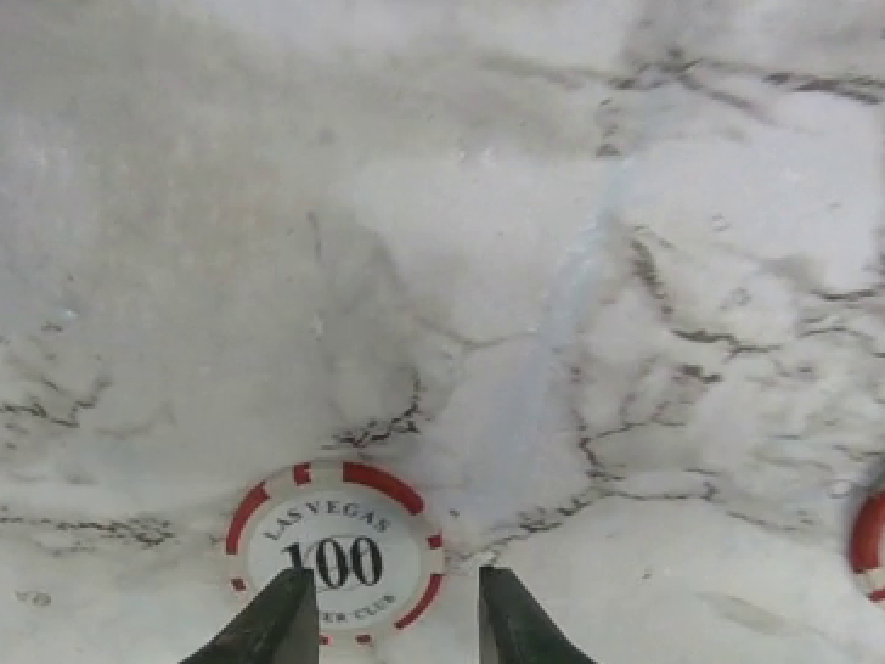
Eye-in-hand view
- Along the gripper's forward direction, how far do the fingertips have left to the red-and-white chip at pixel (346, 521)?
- 0.9 in
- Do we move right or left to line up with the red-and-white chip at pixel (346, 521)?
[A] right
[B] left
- B
